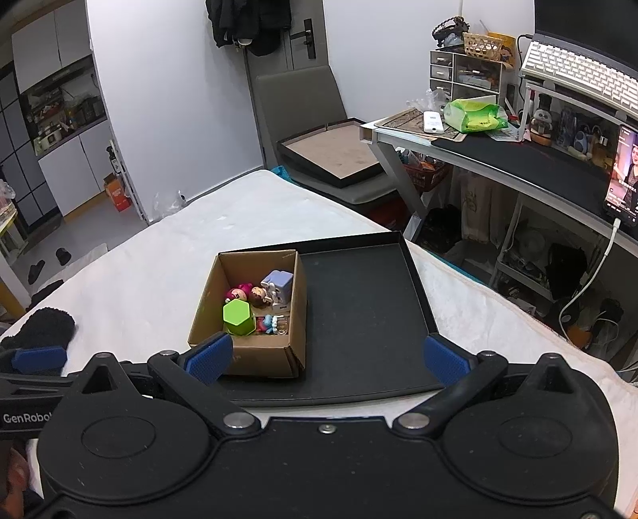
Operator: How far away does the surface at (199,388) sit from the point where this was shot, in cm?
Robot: ~7 cm
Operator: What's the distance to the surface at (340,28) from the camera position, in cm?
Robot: ~93 cm
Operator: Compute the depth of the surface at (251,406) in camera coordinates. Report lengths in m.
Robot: ~0.39 m
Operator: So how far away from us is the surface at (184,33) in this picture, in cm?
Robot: ~114 cm
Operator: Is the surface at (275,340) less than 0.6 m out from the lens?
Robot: yes
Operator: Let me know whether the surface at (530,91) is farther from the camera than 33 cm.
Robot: yes
